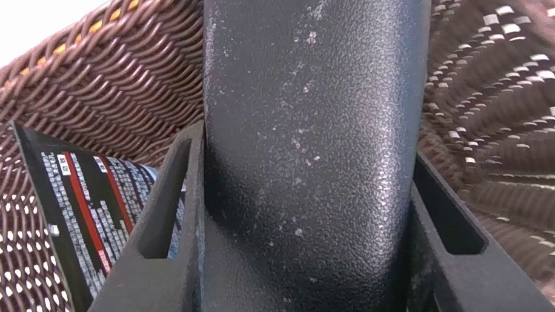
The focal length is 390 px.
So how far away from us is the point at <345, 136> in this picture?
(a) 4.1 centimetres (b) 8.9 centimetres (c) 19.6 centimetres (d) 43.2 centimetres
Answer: (b)
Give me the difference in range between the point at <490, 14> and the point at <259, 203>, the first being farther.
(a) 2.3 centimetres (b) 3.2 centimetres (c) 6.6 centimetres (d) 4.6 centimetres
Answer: (c)
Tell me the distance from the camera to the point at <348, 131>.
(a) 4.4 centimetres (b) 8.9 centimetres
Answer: (b)
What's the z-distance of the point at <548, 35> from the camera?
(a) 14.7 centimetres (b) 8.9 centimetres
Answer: (a)
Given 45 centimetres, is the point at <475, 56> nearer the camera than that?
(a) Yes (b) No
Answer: (a)
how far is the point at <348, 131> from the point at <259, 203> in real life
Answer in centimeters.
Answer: 2.9 centimetres
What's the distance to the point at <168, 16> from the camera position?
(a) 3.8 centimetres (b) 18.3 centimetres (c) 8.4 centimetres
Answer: (b)
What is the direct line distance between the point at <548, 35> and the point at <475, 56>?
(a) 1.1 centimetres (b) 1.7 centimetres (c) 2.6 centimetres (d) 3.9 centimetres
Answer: (d)
